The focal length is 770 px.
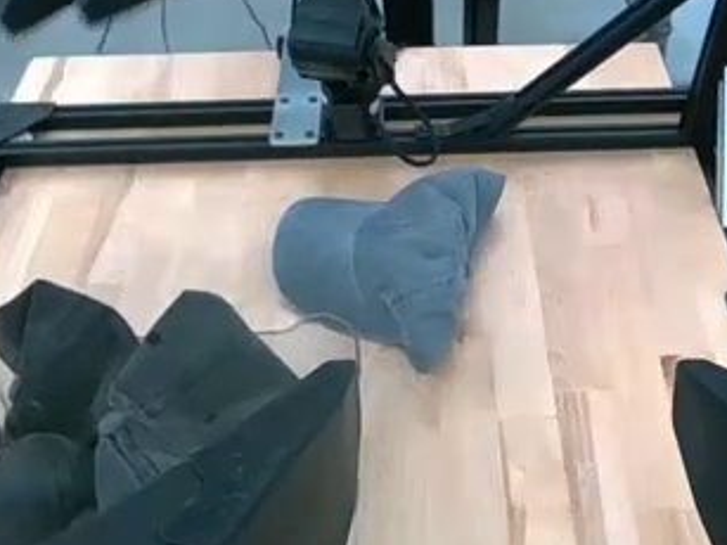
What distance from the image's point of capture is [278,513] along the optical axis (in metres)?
0.073

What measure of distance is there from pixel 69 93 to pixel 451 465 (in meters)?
0.603

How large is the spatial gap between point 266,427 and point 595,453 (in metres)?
0.553

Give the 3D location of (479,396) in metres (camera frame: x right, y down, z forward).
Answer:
(0.096, 0.102, 0.628)

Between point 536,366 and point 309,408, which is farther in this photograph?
point 536,366

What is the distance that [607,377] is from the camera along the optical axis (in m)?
0.628

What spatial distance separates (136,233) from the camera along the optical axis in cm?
75.7

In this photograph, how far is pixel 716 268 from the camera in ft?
2.254

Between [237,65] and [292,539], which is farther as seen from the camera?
[237,65]

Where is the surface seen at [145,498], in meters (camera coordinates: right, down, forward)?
(-0.019, 0.020, 0.070)

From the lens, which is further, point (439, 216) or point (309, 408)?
point (439, 216)

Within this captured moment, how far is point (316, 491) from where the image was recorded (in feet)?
0.275

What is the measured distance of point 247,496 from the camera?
6.9 cm

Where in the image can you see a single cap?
[384, 266]

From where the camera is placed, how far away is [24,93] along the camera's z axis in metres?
0.893

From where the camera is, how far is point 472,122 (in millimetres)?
800

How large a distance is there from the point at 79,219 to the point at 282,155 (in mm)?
207

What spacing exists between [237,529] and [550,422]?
57.7 cm
